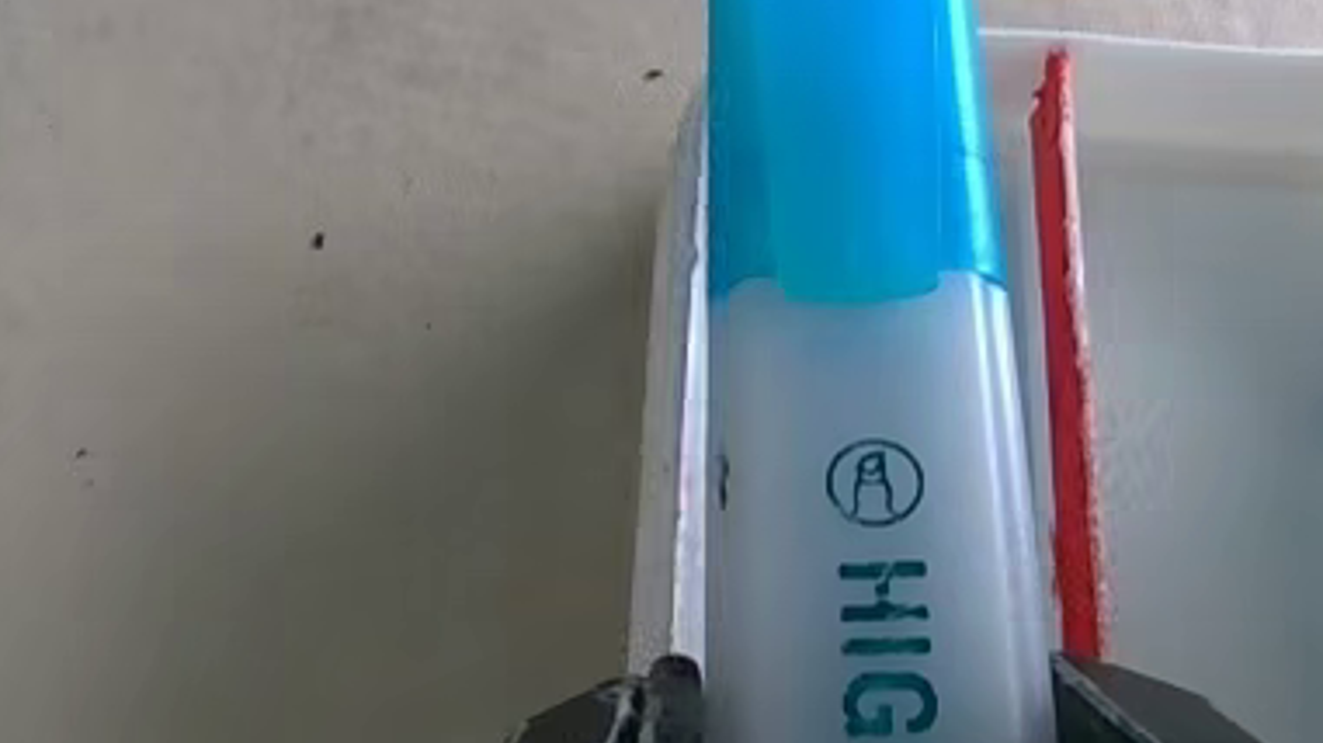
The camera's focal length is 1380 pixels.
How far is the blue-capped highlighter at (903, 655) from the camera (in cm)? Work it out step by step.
Actual size ≈ 2.3 cm
Edge pixels: (709, 664), (1052, 649)
Apparent size = √((1052 − 709)² + (664 − 649)²) = 343 px
Depth = focal length × actual size / apparent size = 1380 × 2.3 / 343 = 9.3 cm
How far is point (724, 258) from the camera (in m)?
0.108
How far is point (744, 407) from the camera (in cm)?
10.1
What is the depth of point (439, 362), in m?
0.136
